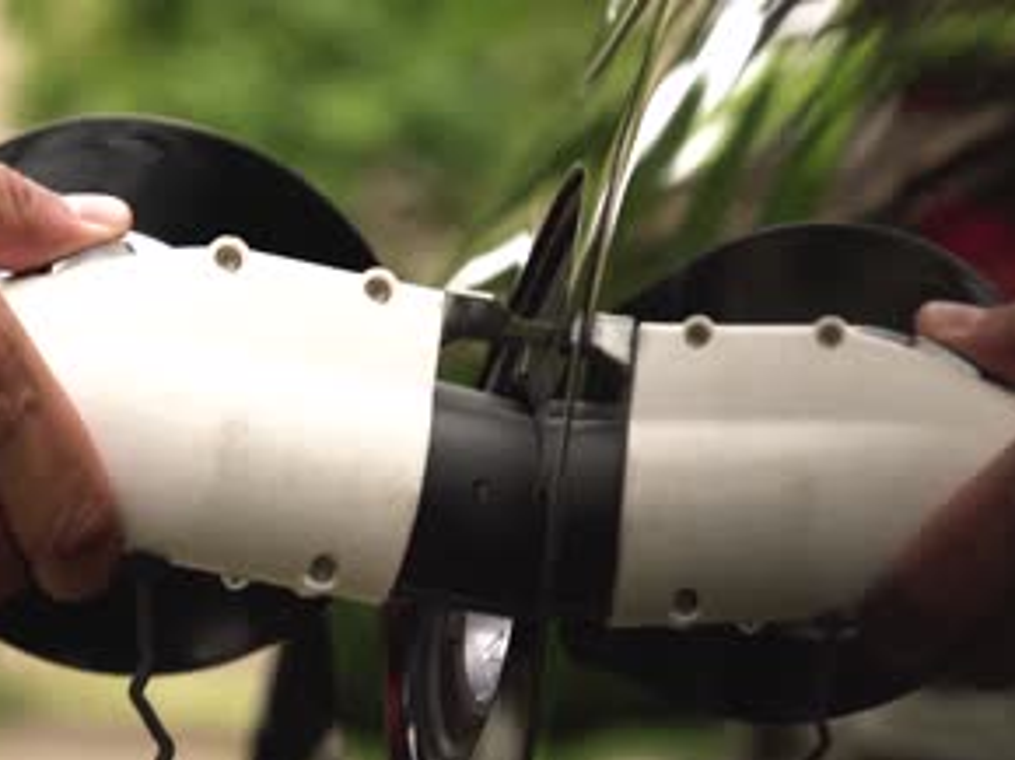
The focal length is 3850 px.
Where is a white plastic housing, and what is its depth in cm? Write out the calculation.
Pixel: (250, 408)
Edge pixels: (5, 281), (414, 506)
Apparent span = √((414 - 5)² + (506 - 281)²) = 467 px
Real span ≈ 10.5 cm
Depth = focal length × real span / apparent span = 3850 × 10.5 / 467 = 86.6 cm
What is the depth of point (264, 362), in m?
0.86
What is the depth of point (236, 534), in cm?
87.0
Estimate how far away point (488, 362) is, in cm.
91.1
